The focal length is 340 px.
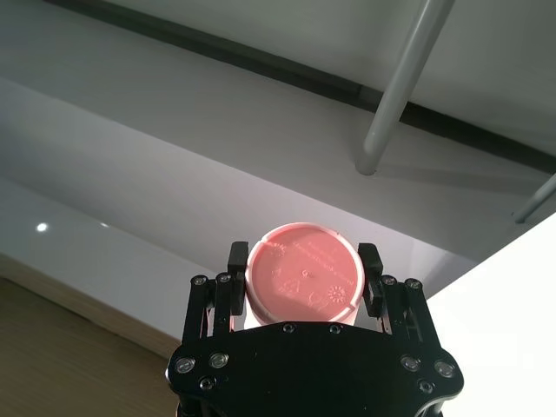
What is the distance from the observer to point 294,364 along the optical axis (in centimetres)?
10.3

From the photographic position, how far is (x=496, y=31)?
689 millimetres

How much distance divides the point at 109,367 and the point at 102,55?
87.1cm

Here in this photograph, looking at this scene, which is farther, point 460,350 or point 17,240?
point 17,240

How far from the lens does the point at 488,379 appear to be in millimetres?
420

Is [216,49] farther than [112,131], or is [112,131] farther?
[216,49]

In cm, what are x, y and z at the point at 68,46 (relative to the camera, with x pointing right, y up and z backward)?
(-59.9, 46.9, -95.8)

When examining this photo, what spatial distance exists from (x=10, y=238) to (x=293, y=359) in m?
1.315

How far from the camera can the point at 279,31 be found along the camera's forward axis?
86.8 centimetres

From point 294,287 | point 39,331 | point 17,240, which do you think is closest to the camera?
point 294,287

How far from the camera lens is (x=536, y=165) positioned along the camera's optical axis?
874 millimetres

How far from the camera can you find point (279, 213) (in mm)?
785

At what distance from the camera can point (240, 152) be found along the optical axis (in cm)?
77.1

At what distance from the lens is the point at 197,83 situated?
3.015 ft

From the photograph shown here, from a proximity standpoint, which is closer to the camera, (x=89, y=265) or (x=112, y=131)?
(x=112, y=131)

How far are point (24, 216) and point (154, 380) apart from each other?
71.7cm

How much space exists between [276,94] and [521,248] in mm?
693

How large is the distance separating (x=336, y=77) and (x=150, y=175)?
1.924 ft

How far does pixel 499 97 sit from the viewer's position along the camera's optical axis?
0.776 metres

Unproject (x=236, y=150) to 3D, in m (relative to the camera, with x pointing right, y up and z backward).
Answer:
(-0.097, 0.138, -0.772)

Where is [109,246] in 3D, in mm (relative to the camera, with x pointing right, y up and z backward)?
(-558, -112, -1117)

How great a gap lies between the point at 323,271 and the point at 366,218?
0.557 meters

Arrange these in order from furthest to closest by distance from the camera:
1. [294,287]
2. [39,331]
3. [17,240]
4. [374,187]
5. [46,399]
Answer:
1. [17,240]
2. [39,331]
3. [46,399]
4. [374,187]
5. [294,287]
